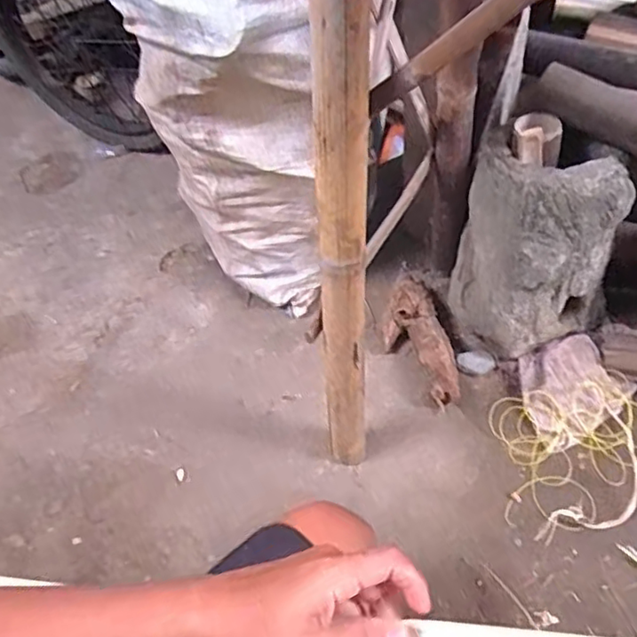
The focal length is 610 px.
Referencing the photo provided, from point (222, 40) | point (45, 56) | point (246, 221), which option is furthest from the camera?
point (45, 56)

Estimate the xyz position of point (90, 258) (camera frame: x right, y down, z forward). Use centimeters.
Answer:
(-49.8, -13.3, 137.7)

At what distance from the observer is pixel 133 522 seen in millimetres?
982

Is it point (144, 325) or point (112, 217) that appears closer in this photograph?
point (144, 325)

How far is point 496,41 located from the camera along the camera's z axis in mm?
791

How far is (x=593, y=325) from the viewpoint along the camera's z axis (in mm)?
1082

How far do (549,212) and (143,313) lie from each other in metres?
0.80

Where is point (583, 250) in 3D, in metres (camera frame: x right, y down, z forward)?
(0.409, -0.104, 0.912)

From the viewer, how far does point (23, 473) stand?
104.3cm

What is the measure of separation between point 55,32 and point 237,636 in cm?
156.0

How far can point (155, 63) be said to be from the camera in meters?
0.88

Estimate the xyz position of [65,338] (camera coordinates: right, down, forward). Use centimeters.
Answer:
(-49.1, 3.7, 123.1)

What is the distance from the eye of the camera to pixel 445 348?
1034mm

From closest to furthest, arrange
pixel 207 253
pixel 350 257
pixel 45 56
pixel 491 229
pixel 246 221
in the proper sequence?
pixel 350 257, pixel 491 229, pixel 246 221, pixel 207 253, pixel 45 56

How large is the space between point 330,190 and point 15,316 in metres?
0.94

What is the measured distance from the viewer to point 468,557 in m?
0.87

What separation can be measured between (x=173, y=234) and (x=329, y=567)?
3.639 feet

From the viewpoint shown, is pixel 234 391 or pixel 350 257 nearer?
pixel 350 257

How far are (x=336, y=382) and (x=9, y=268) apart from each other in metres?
0.93

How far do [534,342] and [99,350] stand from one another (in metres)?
0.81

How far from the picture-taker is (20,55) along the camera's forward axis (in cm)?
160.4

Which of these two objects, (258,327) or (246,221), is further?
(258,327)

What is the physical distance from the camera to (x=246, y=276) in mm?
1189
